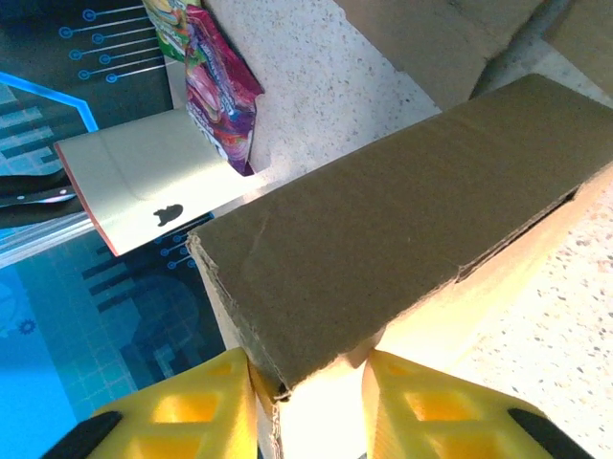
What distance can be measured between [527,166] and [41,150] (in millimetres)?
790

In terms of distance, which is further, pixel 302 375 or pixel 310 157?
pixel 310 157

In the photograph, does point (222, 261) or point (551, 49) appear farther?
point (551, 49)

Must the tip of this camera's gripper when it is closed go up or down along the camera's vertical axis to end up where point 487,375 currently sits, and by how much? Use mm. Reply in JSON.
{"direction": "down", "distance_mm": 71}

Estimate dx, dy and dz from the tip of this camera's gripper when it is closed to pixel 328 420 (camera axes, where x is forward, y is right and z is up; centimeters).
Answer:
(1.7, 0.5, -2.1)

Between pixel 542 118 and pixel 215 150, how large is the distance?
417 mm

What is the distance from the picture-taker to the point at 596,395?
204 mm

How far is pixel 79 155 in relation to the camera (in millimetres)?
443

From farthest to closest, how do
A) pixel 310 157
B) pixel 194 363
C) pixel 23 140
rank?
1. pixel 194 363
2. pixel 23 140
3. pixel 310 157

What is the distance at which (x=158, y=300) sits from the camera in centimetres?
80.3

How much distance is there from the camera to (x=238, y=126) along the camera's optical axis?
1.344 ft

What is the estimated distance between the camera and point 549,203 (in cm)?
11.2

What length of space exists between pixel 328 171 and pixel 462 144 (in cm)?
4.8

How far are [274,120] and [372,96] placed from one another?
15.8 cm

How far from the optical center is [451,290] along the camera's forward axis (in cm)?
10.3

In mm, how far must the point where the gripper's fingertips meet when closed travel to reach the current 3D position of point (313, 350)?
15

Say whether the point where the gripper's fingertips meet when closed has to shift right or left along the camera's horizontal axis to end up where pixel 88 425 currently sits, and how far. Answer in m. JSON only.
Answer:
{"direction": "left", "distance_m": 0.037}

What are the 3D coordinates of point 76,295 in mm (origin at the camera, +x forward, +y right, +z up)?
(781, -487, -132)

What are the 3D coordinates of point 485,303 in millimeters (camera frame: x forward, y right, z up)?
(159, 76, -30)

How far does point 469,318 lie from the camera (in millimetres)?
160

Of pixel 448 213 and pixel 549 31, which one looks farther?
pixel 549 31

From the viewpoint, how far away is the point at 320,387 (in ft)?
0.281

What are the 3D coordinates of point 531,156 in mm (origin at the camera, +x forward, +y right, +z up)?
(124, 74, 26)

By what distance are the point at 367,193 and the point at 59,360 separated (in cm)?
82.9

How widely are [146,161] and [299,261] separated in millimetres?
427

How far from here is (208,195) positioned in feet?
1.709

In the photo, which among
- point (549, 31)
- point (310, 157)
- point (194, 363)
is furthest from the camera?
point (194, 363)
